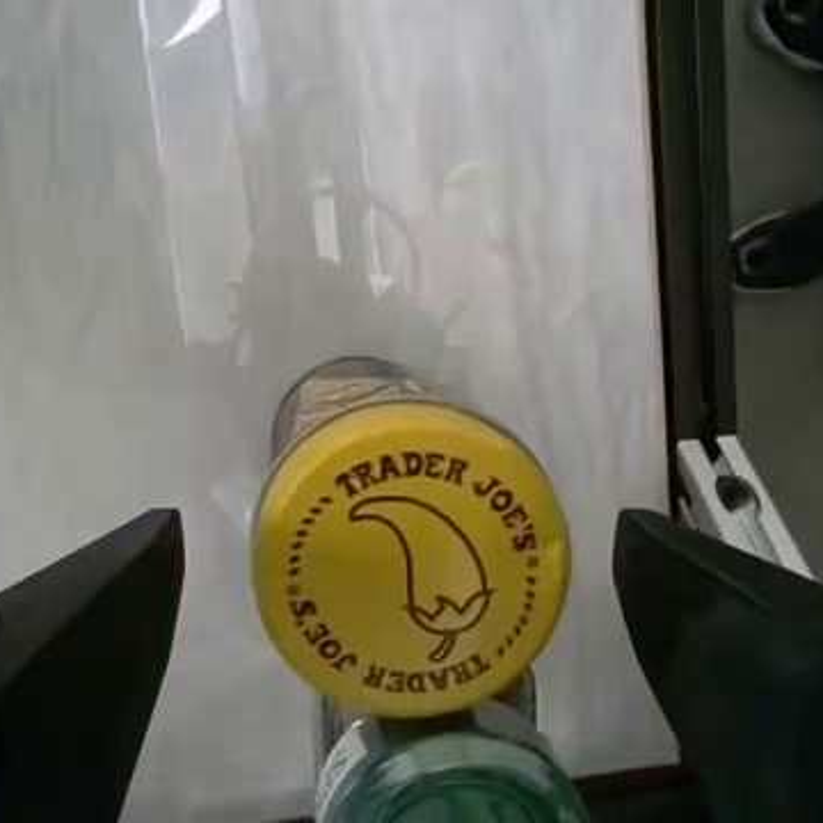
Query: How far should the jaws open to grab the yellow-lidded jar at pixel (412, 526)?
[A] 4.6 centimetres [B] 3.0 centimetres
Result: A
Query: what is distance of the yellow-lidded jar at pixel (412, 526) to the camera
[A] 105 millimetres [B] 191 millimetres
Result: A
